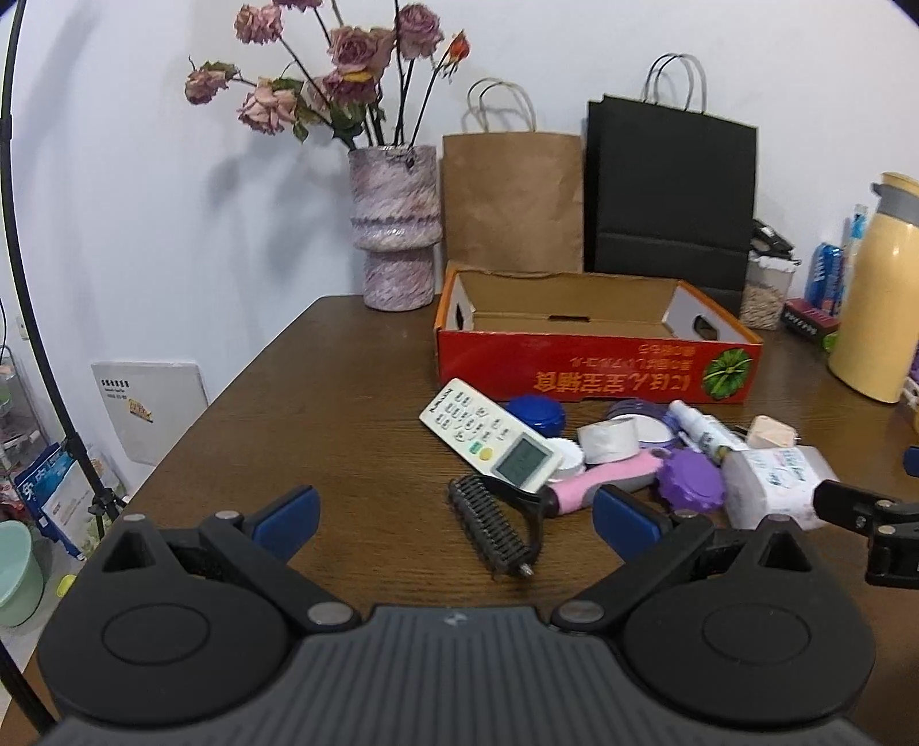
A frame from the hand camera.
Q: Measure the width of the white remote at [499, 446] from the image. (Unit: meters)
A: 0.048
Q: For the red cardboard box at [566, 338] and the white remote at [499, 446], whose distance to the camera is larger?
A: red cardboard box
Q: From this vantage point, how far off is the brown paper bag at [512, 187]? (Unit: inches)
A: 22.5
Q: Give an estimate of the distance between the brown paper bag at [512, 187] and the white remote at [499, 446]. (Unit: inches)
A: 16.7
